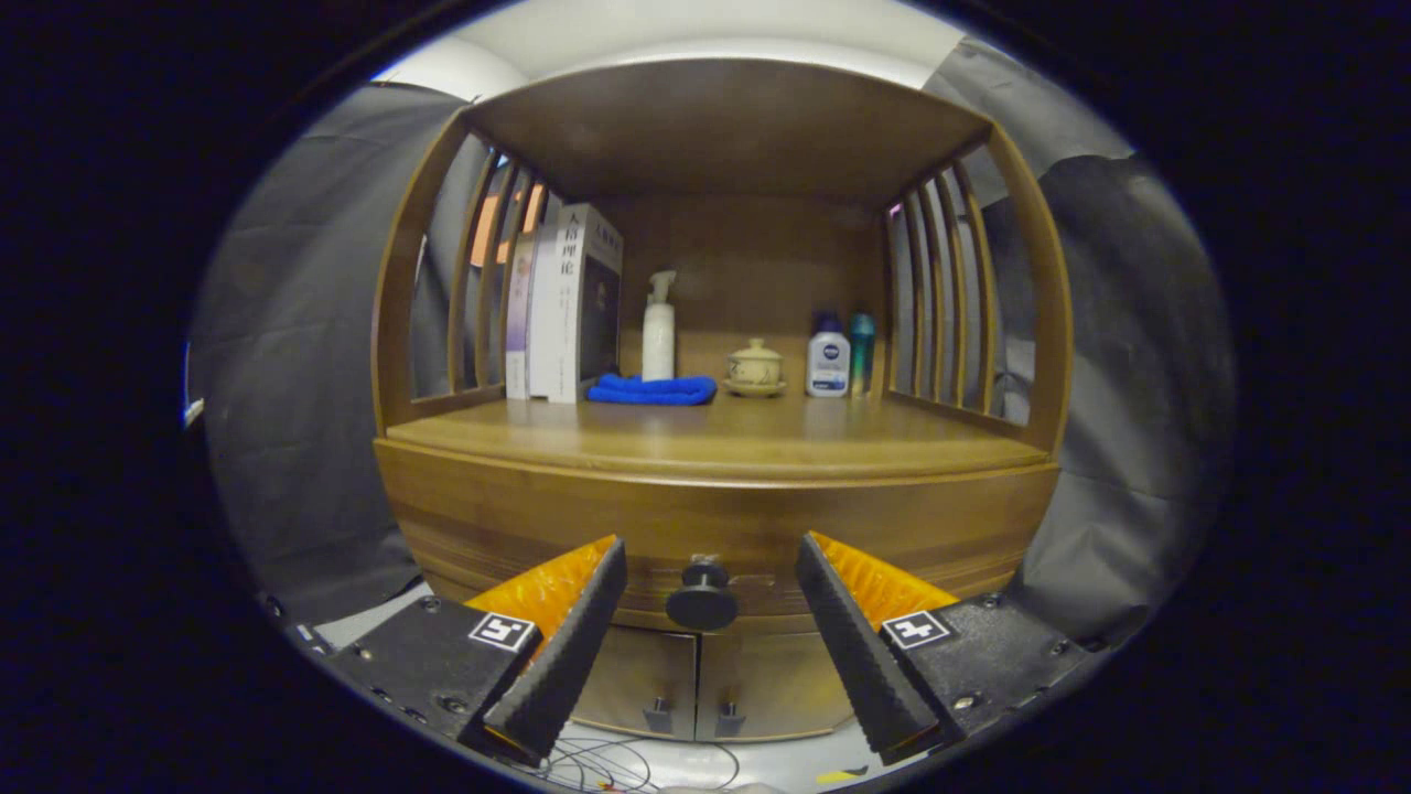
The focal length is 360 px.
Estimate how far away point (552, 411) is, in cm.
32.7
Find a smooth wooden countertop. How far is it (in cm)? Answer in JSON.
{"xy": [717, 441], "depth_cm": 24.7}
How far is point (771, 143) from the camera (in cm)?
31.7
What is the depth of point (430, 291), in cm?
80.2
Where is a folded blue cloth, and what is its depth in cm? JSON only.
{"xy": [653, 387], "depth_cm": 39.1}
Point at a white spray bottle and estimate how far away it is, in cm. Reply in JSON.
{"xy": [658, 328], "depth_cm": 48.6}
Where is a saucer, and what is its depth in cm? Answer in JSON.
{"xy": [756, 392], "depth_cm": 45.9}
